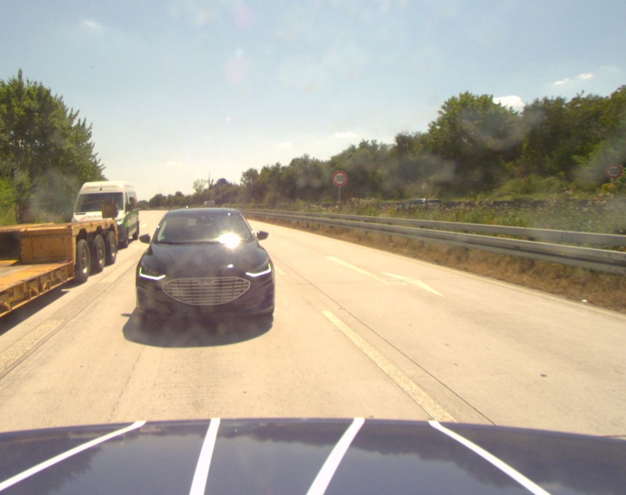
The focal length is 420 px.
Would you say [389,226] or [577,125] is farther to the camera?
[577,125]

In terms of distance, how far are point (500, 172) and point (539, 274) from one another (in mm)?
28073

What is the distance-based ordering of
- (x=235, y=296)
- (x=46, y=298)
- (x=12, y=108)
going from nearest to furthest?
(x=235, y=296)
(x=46, y=298)
(x=12, y=108)

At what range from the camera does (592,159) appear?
96.1 ft

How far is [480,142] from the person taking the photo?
3766 cm

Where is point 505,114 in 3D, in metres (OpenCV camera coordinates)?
(15.02, -11.01, 38.26)

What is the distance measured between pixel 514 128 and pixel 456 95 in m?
6.64

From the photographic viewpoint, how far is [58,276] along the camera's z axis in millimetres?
6515

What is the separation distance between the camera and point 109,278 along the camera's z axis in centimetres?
908

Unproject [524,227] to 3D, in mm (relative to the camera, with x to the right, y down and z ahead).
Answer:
(4425, -510, 10686)

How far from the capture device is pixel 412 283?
896cm

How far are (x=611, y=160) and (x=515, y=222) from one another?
20.7m

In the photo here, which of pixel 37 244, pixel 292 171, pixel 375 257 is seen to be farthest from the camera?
pixel 292 171

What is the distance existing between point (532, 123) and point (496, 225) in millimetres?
27484

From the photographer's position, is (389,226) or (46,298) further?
(389,226)

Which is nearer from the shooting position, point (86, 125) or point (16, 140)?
point (16, 140)

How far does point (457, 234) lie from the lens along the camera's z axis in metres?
11.2

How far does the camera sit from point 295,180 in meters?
78.4

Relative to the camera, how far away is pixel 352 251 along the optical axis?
45.7 ft

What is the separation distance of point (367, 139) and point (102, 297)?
58.8 meters

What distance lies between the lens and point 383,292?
8.15 m

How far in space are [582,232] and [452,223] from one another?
402 centimetres

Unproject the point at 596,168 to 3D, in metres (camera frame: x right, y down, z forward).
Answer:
(15.56, -4.74, 28.33)
